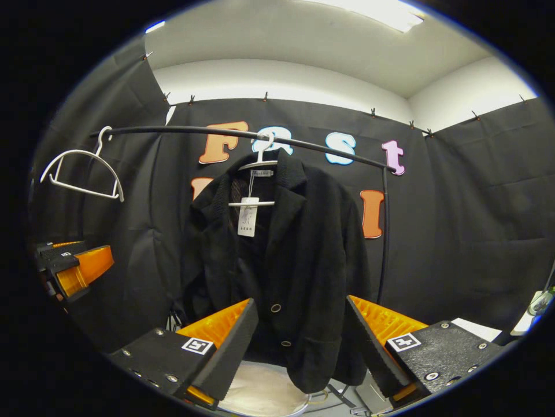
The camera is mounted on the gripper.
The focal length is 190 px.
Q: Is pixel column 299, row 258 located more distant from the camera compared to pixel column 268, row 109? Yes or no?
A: no
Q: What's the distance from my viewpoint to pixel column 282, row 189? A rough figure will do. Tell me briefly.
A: The depth is 13 inches.
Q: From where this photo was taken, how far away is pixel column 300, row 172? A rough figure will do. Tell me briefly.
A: Close to 14 inches.
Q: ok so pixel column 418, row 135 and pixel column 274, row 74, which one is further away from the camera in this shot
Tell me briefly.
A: I think pixel column 274, row 74.
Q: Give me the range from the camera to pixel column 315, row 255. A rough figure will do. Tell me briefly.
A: Roughly 12 inches from the viewpoint.
